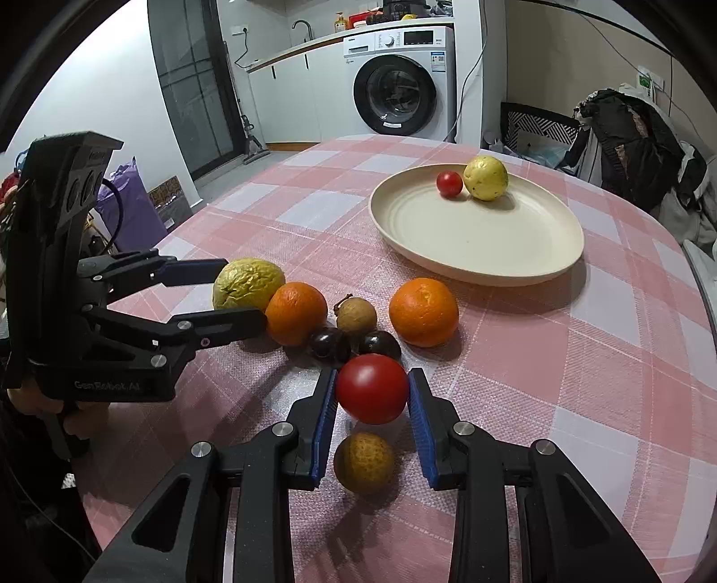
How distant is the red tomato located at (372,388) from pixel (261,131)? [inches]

101.7 in

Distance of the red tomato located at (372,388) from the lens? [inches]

4.0 in

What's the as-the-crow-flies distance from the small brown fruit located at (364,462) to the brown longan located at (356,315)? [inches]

3.1 in

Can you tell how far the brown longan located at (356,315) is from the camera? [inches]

5.9 in

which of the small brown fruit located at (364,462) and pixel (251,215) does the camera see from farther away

pixel (251,215)

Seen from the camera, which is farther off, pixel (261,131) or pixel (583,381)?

pixel (261,131)

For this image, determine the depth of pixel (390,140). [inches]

17.4 in

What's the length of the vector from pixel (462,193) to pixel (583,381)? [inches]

8.8 in

